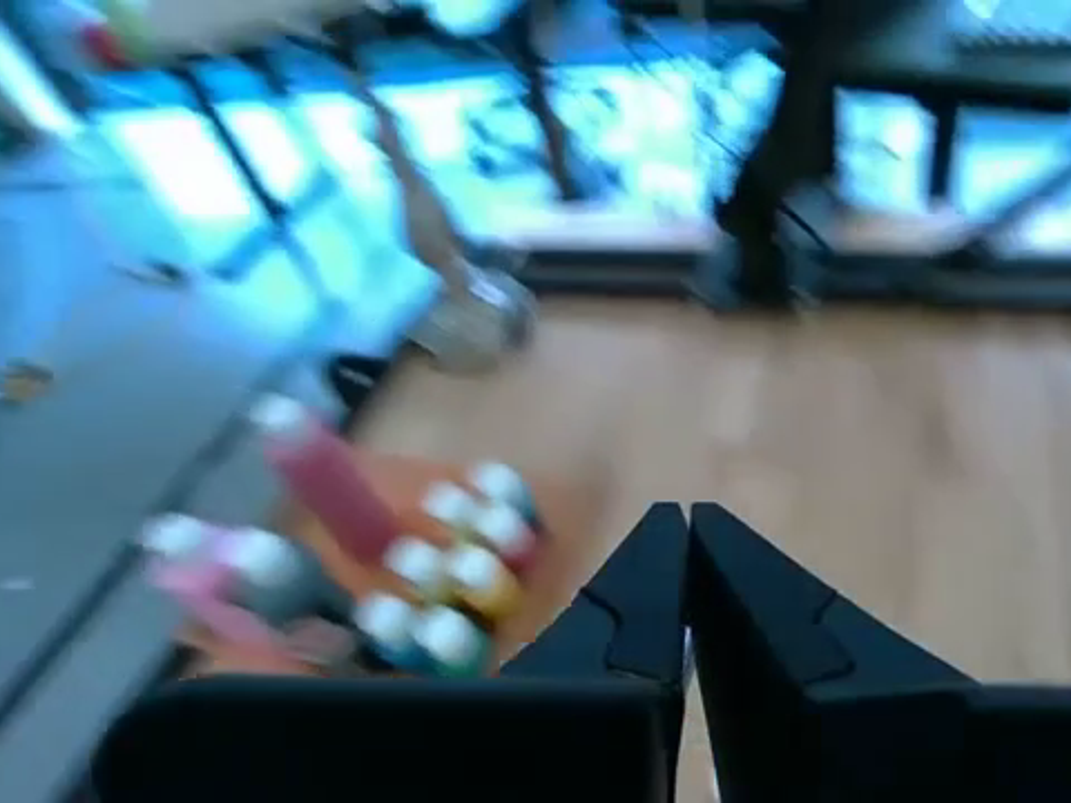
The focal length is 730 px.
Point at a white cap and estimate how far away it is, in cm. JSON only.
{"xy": [380, 612], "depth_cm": 44.5}
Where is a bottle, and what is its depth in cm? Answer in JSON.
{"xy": [311, 456], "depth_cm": 51.9}
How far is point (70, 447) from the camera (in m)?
2.26
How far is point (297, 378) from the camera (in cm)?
227.5
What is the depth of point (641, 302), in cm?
78.4
